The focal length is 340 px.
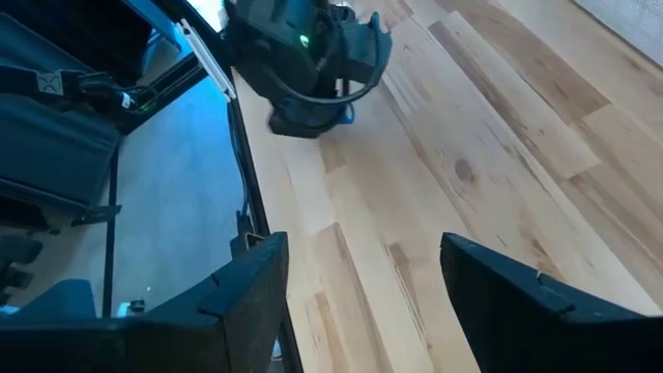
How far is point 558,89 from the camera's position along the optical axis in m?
0.357

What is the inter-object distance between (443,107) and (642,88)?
0.188 m

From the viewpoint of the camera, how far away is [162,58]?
263.7cm

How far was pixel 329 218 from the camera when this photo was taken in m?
0.419

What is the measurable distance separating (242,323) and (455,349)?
297 mm

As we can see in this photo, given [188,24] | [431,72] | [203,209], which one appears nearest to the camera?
[431,72]

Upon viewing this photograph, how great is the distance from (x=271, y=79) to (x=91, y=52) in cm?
281.3

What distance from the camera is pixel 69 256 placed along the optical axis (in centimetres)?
215.5

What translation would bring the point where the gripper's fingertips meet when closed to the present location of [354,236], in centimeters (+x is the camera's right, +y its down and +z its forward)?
(1.2, 4.0, 28.5)

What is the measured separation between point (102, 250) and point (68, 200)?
1.433 feet

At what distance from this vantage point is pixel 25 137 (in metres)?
2.015

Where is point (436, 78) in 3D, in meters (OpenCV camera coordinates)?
(0.130, -0.141, 0.431)

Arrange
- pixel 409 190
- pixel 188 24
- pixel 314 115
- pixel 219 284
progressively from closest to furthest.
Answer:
pixel 219 284
pixel 314 115
pixel 409 190
pixel 188 24

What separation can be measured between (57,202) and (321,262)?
97.05 inches

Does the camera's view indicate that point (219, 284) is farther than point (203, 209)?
No

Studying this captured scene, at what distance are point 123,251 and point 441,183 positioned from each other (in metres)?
2.101

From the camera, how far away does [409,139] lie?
413mm

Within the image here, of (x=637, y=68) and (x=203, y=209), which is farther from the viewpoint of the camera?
(x=203, y=209)

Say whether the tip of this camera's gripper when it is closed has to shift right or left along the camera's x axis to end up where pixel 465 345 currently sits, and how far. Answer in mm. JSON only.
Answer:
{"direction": "right", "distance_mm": 108}

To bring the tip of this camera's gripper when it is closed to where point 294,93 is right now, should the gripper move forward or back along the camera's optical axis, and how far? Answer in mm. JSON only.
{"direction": "forward", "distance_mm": 163}

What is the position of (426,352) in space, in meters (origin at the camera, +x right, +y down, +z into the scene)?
(0.086, 0.157, 0.315)

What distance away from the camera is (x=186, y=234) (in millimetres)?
1749

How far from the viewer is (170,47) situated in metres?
2.653

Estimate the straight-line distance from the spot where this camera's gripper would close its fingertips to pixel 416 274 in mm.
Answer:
259

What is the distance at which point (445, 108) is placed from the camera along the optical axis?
408mm

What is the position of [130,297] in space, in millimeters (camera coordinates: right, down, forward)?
(-1089, 585, 1753)

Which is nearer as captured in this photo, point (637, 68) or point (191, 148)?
point (637, 68)
